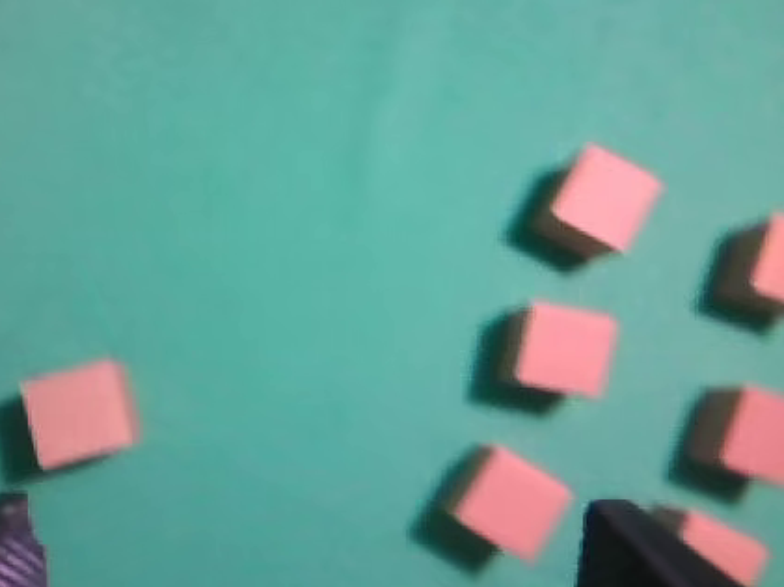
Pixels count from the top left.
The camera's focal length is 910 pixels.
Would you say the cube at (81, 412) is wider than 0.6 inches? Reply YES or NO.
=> YES
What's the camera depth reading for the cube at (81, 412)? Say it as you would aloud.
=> twelve inches
